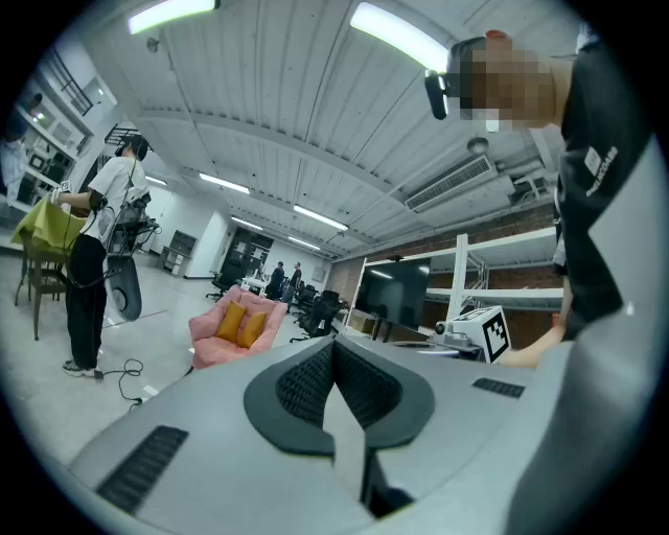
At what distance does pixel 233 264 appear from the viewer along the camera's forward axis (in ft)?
12.699

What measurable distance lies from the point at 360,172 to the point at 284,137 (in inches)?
45.98

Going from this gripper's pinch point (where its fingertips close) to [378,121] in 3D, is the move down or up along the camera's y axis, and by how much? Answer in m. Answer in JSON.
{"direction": "up", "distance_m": 1.587}

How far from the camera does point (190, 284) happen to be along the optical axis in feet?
11.601

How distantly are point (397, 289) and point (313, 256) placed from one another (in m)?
3.978

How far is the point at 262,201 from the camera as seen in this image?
3.665m

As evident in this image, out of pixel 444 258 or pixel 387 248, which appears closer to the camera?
pixel 444 258

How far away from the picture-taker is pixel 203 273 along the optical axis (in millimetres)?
4492

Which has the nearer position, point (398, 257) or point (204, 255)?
point (398, 257)

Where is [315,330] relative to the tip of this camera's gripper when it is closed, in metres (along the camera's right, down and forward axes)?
(-0.305, 1.085, 2.363)

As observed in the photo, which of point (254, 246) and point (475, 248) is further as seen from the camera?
point (254, 246)

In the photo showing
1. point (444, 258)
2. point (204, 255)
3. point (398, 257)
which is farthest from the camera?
point (204, 255)

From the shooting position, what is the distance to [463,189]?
1.483 metres

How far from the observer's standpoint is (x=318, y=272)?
5.371m

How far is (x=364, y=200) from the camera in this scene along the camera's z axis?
2.880 metres

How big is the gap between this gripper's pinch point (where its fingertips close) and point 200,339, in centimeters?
132.8

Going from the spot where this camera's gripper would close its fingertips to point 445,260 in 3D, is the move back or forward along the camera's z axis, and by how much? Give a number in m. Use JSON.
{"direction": "forward", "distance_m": 1.485}

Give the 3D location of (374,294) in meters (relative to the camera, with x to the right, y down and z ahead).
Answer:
(0.580, 0.449, 2.134)

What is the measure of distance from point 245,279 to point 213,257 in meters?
2.558

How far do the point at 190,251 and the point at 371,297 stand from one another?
531.8 cm

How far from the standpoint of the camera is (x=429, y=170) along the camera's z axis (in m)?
1.694

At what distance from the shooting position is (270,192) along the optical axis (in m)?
3.588

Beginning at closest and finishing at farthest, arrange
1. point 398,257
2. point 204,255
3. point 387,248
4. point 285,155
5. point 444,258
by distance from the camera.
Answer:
1. point 444,258
2. point 398,257
3. point 285,155
4. point 387,248
5. point 204,255

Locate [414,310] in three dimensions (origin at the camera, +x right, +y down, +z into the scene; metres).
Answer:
(0.826, 0.497, 1.461)

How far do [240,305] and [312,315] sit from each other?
143.0 cm

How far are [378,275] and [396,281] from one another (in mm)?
387

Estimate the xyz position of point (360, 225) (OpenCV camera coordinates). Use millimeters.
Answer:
(677, -930, 3872)
